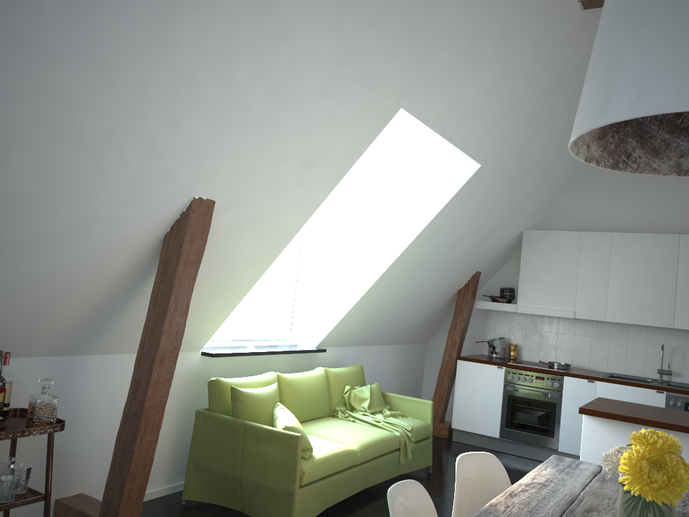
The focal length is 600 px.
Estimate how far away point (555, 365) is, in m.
6.300
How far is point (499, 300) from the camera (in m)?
6.780
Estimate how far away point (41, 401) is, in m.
2.678
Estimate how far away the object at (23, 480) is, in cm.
271.9
